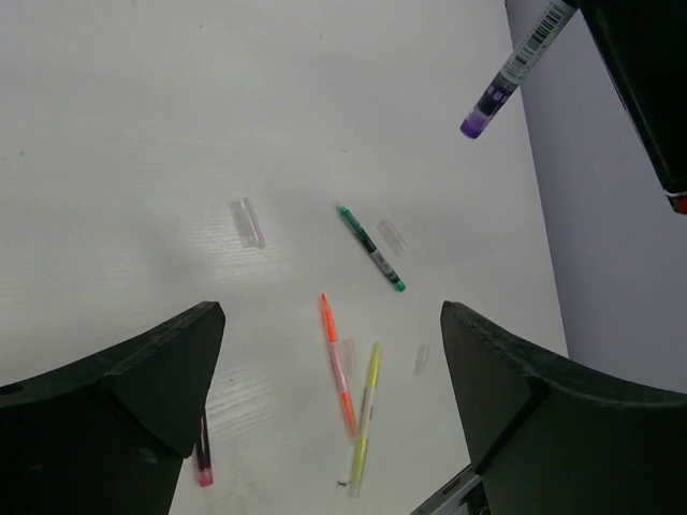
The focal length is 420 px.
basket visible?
No.

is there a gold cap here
No.

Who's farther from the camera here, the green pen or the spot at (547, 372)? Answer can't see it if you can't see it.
green pen

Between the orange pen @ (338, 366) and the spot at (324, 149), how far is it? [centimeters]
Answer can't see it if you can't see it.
21.0

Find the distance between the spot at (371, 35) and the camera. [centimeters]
48.3

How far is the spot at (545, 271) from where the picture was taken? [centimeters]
71.4

